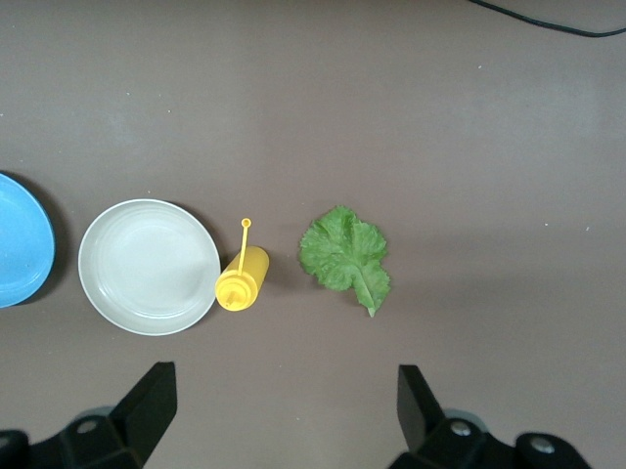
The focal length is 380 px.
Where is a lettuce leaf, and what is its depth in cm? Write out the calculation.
Position in the image: (342, 248)
Endpoints: (309, 228), (389, 283)
Size in pixels = √((389 - 309)² + (283 - 228)²) = 97 px
Physical size ≈ 14.3 cm
Depth = focal length · physical size / size in pixels = 380 · 14.3 / 97 = 56.0 cm
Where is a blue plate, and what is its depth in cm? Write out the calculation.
Position in the image: (26, 236)
Endpoints: (27, 191), (27, 298)
Size in pixels = 298 - 191 = 107 px
Physical size ≈ 15.2 cm
Depth = focal length · physical size / size in pixels = 380 · 15.2 / 107 = 54.0 cm
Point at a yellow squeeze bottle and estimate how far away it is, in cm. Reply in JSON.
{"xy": [238, 285], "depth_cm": 40.6}
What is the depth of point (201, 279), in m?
0.548
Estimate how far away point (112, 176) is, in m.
0.528
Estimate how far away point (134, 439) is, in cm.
11.6
